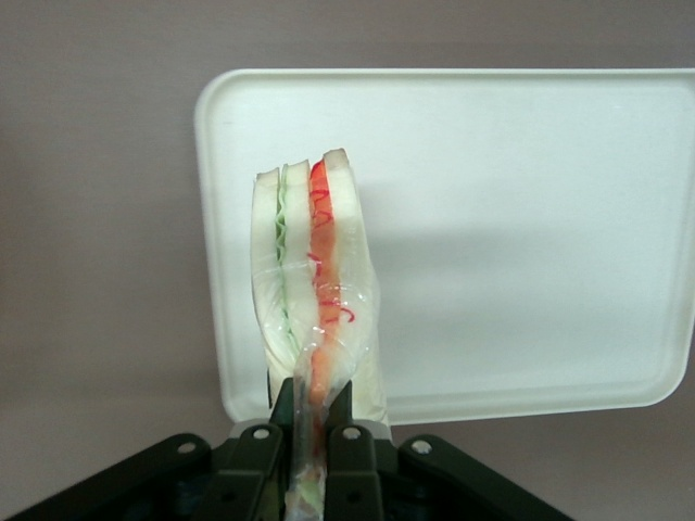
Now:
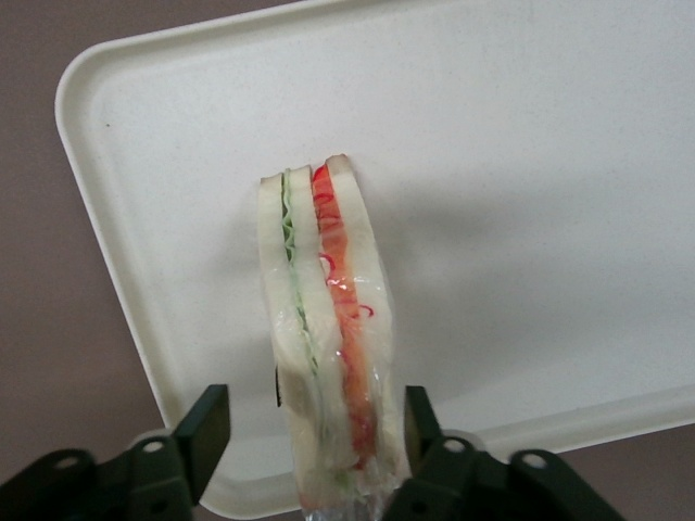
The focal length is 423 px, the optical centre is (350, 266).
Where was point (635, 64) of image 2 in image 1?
[592, 151]
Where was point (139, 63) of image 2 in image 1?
[261, 85]
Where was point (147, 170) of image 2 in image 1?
[248, 159]
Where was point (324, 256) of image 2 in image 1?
moved
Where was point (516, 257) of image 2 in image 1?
[493, 268]
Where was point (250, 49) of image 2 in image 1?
[339, 90]
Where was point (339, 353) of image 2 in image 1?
[380, 299]
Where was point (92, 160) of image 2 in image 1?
[212, 144]
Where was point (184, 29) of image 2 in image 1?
[299, 70]
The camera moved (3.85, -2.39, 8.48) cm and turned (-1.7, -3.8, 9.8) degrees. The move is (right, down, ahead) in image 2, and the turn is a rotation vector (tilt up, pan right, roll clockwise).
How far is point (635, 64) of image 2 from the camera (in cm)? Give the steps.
In image 1: (592, 151)
Lens distortion: small
Without the rotation = (592, 151) rotated by (1.7, 3.8, -9.8) degrees = (608, 88)
Disparity in x = 608 - 635 = -27 px
Pixels from centre = 608 - 350 = 258 px
Depth = (focal length × move right - pixels from centre × move ahead) / disparity = (423 × 3.85 - 258 × 8.48) / (-27) = (1628.55 - 2187.84) / (-27) = -559.29 / (-27) = 20.7 cm
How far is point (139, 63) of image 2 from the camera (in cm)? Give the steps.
In image 1: (261, 85)
Lens distortion: small
Without the rotation = (261, 85) rotated by (1.7, 3.8, -9.8) degrees = (259, 88)
Disparity in x = 259 - 139 = 120 px
Pixels from centre = 259 - 350 = -91 px
Depth = (focal length × move right - pixels from centre × move ahead) / disparity = (423 × 3.85 - (-91) × 8.48) / 120 = (1628.55 - (-771.68)) / 120 = 2400.23 / 120 = 20.0 cm
